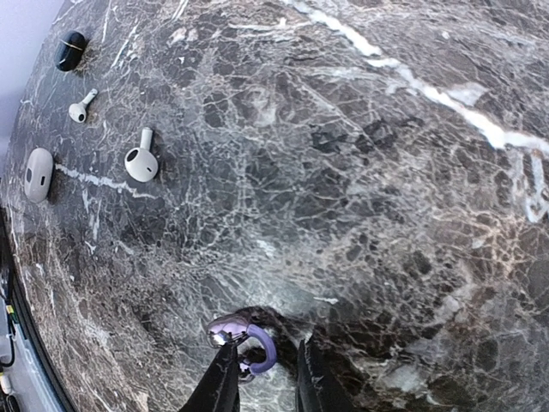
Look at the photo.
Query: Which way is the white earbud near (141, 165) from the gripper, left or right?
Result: left
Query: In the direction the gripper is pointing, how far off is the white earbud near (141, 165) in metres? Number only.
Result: 0.068
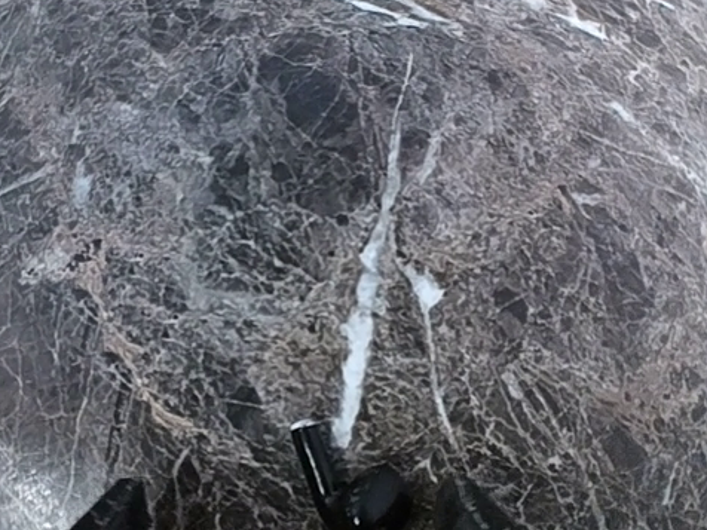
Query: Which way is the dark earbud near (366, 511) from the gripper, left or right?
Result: right
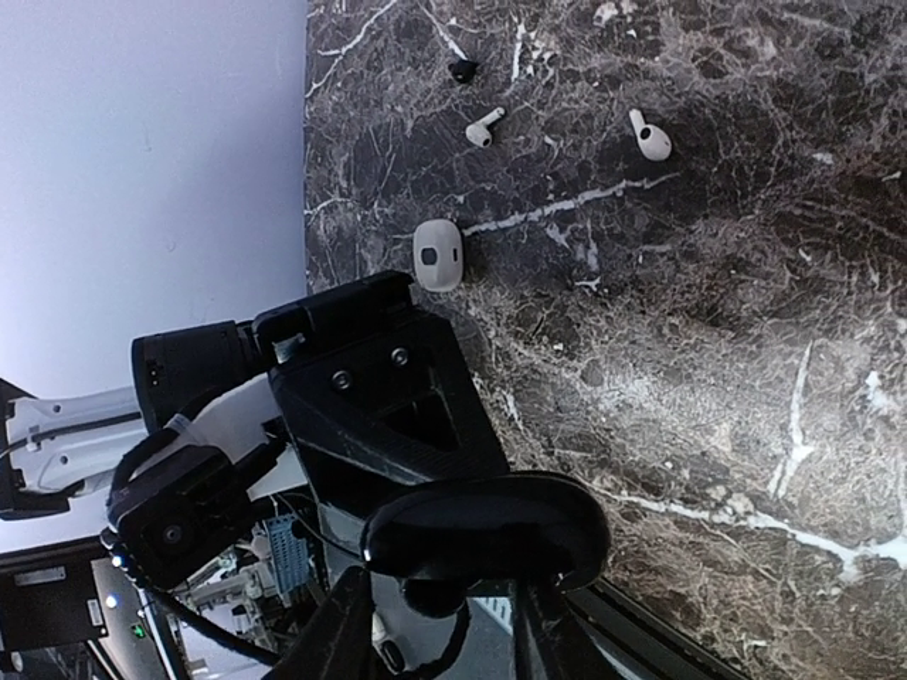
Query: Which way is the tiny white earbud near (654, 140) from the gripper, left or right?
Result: right
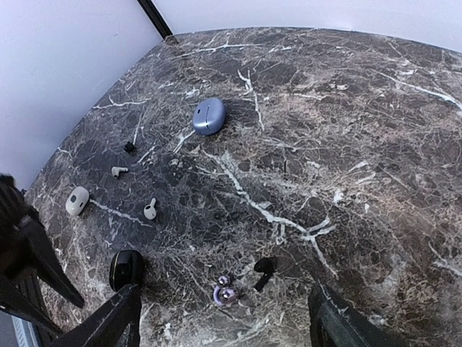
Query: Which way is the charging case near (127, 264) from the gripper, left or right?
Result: left
